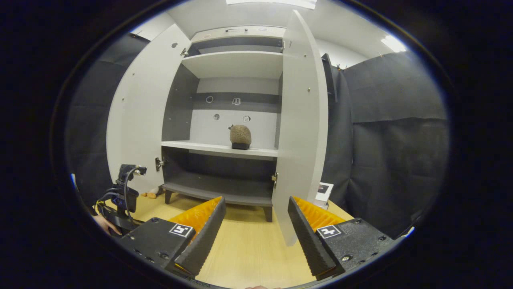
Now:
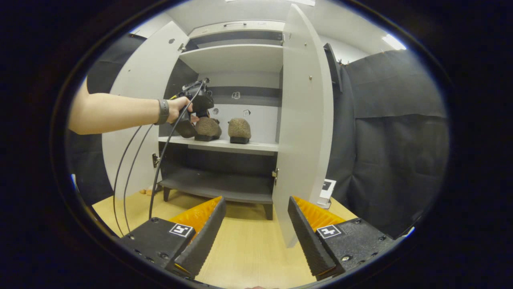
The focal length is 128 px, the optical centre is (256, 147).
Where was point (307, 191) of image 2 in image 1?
[304, 193]
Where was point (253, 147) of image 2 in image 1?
[253, 153]
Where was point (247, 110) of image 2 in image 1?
[248, 116]
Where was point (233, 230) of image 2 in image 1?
[234, 232]
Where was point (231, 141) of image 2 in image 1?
[233, 147]
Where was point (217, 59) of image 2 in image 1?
[219, 65]
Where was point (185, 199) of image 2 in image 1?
[186, 202]
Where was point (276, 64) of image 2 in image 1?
[276, 71]
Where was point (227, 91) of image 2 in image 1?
[228, 97]
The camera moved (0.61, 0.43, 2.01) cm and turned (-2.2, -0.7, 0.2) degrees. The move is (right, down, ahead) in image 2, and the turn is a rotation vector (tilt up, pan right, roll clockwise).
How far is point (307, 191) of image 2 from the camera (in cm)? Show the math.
Same point in image 1: (304, 193)
Lens distortion: too large to triangulate
Depth by eye ≈ 15.7 cm
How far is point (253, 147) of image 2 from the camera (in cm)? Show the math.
Same point in image 1: (253, 153)
Lens distortion: small
Corrected for the turn = (253, 153) rotated by (2.2, 0.7, -0.2) degrees = (255, 148)
Disparity in x = 255 − 253 = 2 px, too small to triangulate
Depth by eye ≈ 37.4 cm
